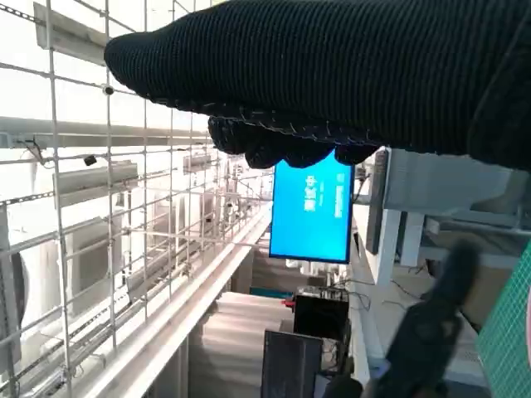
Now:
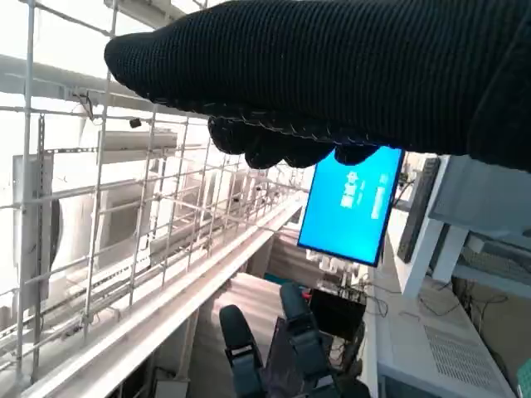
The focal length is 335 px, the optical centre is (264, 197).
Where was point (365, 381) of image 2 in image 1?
[358, 378]
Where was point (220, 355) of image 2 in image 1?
[216, 380]
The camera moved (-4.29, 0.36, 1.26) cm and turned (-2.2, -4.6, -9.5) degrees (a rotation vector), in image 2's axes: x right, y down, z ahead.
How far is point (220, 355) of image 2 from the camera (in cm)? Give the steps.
In image 1: (216, 380)
Lens distortion: small
Corrected for the turn = (216, 380) rotated by (2.2, 4.6, 9.5) degrees = (216, 354)
Parallax in x = 216 − 220 = -4 px, too small to triangulate
Depth by eye ≈ 484.0 cm
